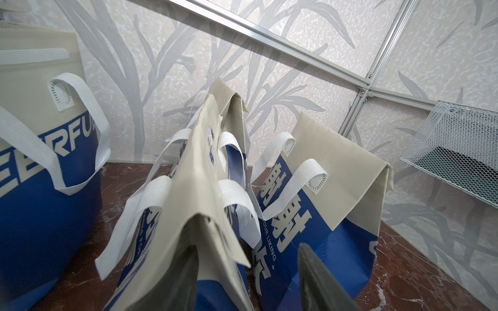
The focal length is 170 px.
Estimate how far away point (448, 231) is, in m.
0.53
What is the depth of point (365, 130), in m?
0.76
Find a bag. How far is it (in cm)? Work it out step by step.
Location: (54, 156)
Edges: (54, 30), (54, 283)
Apparent span = 283 - 30 = 253 px
True span ≈ 26.4 cm
Distance from the camera = focal length * true span / apparent span = 170 * 26.4 / 253 = 17.7 cm
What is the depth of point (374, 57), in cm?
70.2
